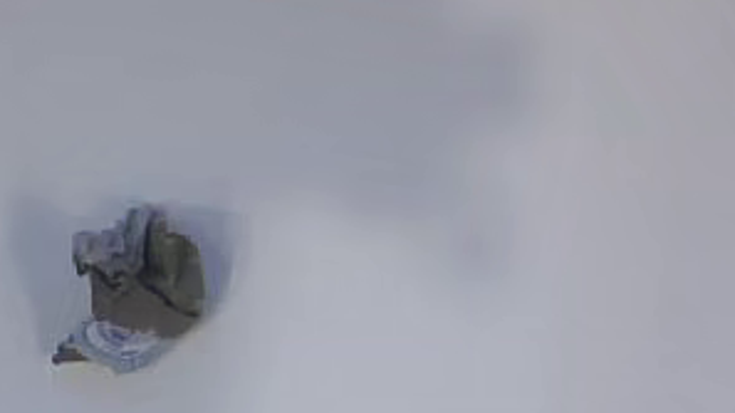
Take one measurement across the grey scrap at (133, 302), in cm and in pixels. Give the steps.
Physical size ≈ 4.3 cm
Edges: (122, 371), (150, 205)
Size in the image = sqrt((150 - 122)^2 + (371 - 205)^2) = 168 px
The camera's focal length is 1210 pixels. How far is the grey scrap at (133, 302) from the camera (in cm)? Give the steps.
Depth = focal length * physical size / size in the image = 1210 * 4.3 / 168 = 31.0 cm
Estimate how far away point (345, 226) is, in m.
0.314
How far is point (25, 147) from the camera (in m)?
0.313
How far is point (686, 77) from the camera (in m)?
0.309
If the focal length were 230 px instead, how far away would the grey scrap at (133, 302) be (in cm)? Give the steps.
Depth = focal length * physical size / size in the image = 230 * 4.3 / 168 = 5.9 cm
